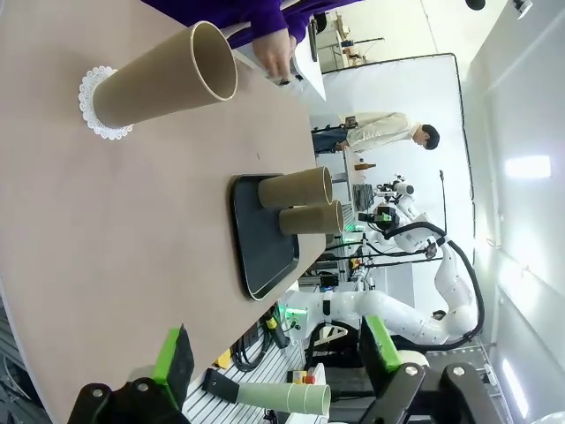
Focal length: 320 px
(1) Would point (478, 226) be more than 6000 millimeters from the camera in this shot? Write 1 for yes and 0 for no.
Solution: 0
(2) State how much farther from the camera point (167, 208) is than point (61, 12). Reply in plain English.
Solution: Subtracting the depth of point (61, 12) from that of point (167, 208) gives 185 millimeters.
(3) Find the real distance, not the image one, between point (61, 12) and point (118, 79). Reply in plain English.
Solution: Point (118, 79) lies at a distance from point (61, 12) of about 124 millimeters.
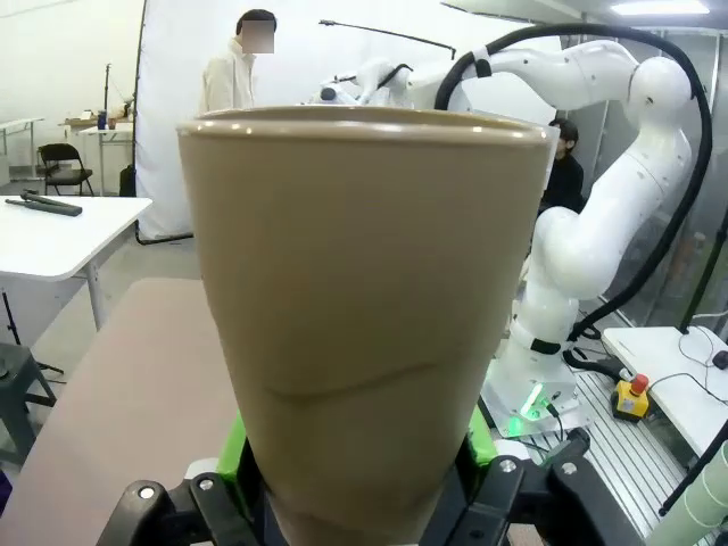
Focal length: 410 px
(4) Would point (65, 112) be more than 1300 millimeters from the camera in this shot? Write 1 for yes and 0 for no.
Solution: 1
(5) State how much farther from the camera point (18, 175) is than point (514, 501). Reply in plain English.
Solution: Subtracting the depth of point (514, 501) from that of point (18, 175) gives 3429 millimeters.
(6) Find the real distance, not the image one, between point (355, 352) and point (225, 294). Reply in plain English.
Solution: Point (225, 294) lies at a distance from point (355, 352) of about 25 millimeters.
